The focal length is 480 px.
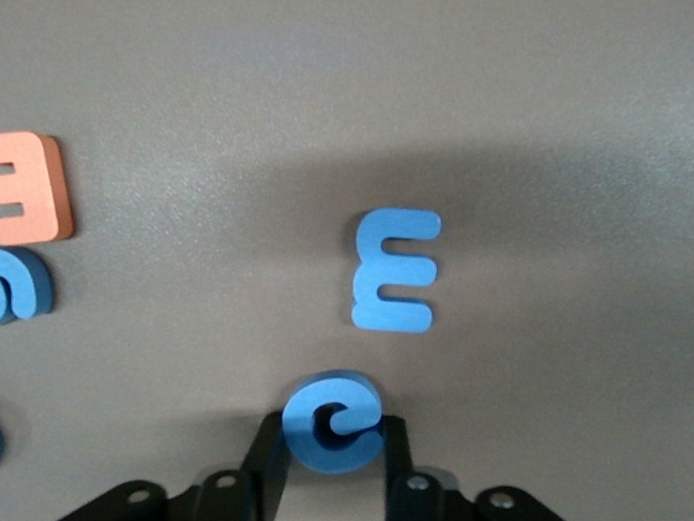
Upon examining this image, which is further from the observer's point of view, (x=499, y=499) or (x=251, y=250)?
(x=251, y=250)

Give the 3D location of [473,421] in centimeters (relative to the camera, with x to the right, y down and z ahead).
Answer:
(4.1, 5.2, 15.3)

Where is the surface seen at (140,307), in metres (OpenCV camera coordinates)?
(-0.064, 0.015, 0.151)

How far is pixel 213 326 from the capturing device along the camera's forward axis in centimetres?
15.1

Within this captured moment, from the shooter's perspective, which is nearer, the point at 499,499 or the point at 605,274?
the point at 499,499

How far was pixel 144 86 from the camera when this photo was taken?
0.470ft

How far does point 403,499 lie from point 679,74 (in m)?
0.143

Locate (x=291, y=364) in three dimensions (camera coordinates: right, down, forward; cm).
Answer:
(-1.8, 3.3, 15.2)

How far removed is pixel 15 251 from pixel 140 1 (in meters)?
0.082

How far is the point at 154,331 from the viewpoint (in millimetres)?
152

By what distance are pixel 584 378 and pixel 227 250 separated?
0.395ft

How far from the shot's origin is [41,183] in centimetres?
14.1

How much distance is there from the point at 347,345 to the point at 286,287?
0.087 ft

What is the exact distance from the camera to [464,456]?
0.154 metres

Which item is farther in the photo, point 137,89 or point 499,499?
point 137,89

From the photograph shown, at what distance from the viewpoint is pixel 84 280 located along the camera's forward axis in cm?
15.1

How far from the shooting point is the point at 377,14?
13.9cm

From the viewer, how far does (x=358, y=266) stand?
14.8 centimetres

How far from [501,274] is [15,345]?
0.508 feet

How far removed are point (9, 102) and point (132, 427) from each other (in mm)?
106

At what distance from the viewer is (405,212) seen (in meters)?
0.140
